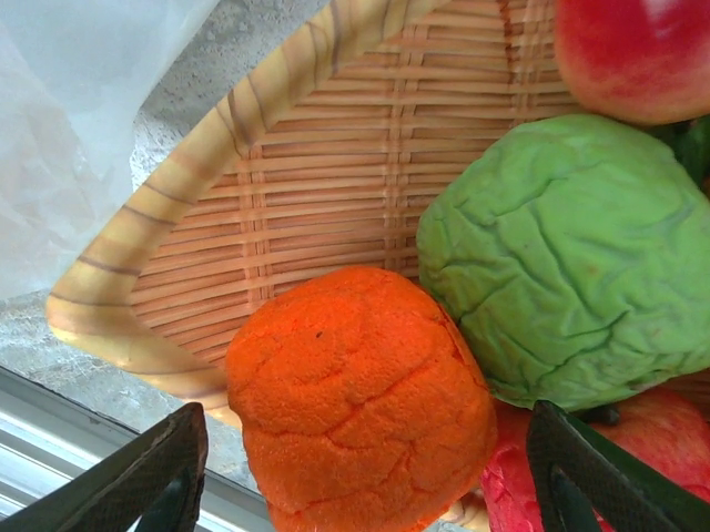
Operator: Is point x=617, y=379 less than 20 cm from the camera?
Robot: yep
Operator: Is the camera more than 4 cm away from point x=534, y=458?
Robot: yep
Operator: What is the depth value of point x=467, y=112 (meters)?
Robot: 0.126 m
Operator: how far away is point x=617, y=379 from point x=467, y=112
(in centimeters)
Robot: 8.0 cm
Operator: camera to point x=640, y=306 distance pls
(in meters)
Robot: 0.085 m
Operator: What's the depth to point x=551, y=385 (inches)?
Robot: 3.8 in
